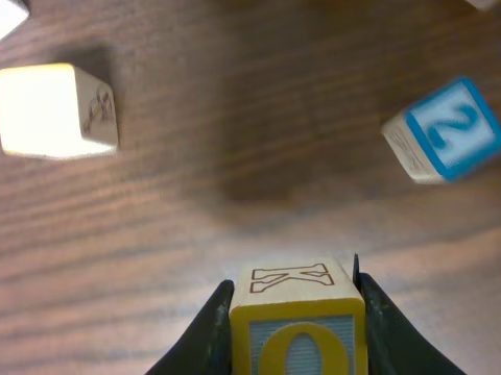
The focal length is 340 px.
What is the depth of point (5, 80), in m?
0.124
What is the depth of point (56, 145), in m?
0.126
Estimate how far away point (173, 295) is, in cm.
15.4
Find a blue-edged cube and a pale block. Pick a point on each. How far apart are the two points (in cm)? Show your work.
Blue-edged cube: at (446, 134), depth ≈ 12.6 cm
Pale block: at (297, 308), depth ≈ 7.5 cm
Gap across the image ≈ 7.3 cm
Depth gap = 12.6 - 7.5 = 5.1 cm
Straight-line distance = √(gap across the image² + depth gap²) = √(7.3² + 5.1²) = 8.9 cm
